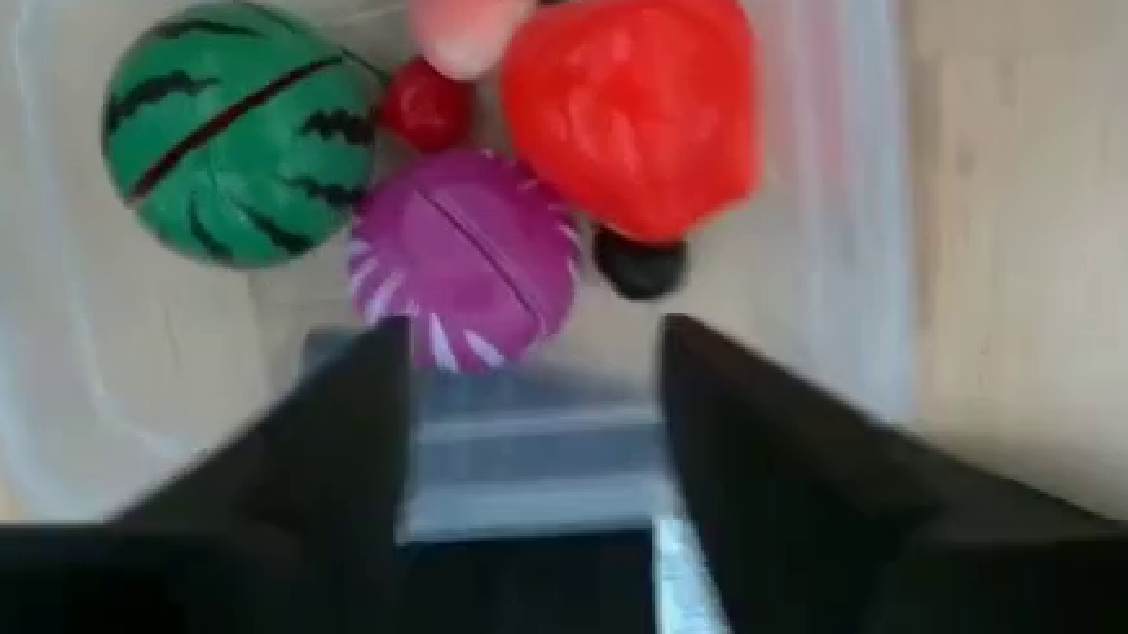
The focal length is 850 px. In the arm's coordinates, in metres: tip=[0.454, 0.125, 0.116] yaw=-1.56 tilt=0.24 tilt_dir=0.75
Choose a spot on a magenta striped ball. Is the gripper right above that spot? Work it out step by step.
Magenta striped ball: at (469, 260)
Where the gripper would land: (574, 236)
Gap right in the picture: about -0.021 m
Gap up in the picture: about -0.004 m
Picture right, in the arm's axes = (cos(yaw), sin(yaw)) = (cos(-1.56), sin(-1.56)) = (0.011, -1.000)
Picture up, in the arm's axes = (-sin(yaw), cos(yaw)) = (1.000, 0.011)
Move = gap right * picture right + gap up * picture up = -0.021 * (0.011, -1.000) + (-0.004) * (1.000, 0.011) = (-0.004, 0.021) m
New position = tip + move = (0.454, 0.125) + (-0.004, 0.021) = (0.450, 0.146) m
Distance to move = sqrt((-0.004)^2 + 0.021^2) = 0.021 m
Lined up (within 0.02 m)? 0.021 >= 0.02, so no
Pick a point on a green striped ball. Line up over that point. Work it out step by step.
Green striped ball: at (239, 130)
Where the gripper would land: (574, 236)
Gap right in the picture: about -0.065 m
Gap up in the picture: about 0.024 m
Picture right, in the arm's axes = (cos(yaw), sin(yaw)) = (cos(-1.56), sin(-1.56)) = (0.011, -1.000)
Picture up, in the arm's axes = (-sin(yaw), cos(yaw)) = (1.000, 0.011)
Move = gap right * picture right + gap up * picture up = -0.065 * (0.011, -1.000) + 0.024 * (1.000, 0.011) = (0.023, 0.065) m
New position = tip + move = (0.454, 0.125) + (0.023, 0.065) = (0.477, 0.190) m
Distance to move = sqrt(0.023^2 + 0.065^2) = 0.069 m
Already lined up (within 0.02 m)? 0.069 >= 0.02, so no
